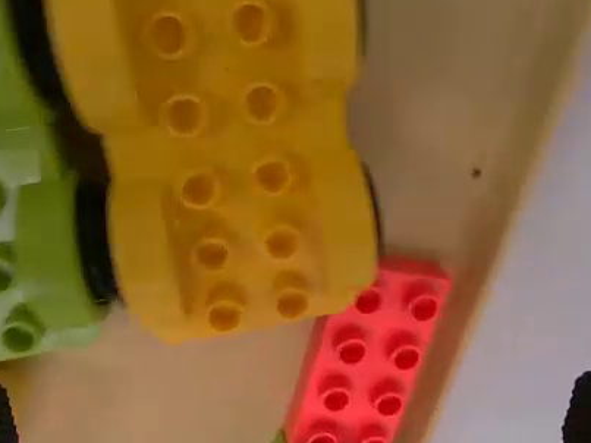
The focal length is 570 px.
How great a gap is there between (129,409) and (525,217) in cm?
13.1

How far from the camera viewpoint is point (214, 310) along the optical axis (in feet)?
0.450

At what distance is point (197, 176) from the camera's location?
0.412 ft

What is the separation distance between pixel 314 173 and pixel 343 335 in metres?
0.052

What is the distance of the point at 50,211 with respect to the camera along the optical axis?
12.1 cm

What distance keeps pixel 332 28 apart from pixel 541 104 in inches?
2.90

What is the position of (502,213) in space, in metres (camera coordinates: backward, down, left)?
(-0.166, -0.002, -0.060)

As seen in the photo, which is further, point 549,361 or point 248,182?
point 549,361

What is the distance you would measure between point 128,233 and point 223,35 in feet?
0.153

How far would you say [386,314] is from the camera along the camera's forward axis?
160mm

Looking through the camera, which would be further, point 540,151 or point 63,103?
point 540,151

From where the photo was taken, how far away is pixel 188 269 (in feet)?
0.428

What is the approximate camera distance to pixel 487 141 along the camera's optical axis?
6.24 inches

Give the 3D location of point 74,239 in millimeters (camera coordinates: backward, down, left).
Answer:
(-122, 4, 48)

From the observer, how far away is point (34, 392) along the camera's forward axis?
16.4 centimetres

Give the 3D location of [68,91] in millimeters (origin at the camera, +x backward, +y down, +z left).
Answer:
(-117, -27, 47)

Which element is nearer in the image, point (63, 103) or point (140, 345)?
point (63, 103)

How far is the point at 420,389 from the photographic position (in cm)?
17.7

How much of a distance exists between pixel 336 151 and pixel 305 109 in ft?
0.041

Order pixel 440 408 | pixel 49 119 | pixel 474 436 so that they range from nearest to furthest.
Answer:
pixel 49 119
pixel 440 408
pixel 474 436

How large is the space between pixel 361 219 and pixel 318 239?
0.011 metres

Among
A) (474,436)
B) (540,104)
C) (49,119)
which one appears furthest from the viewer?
(474,436)

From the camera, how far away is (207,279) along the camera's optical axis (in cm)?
13.3
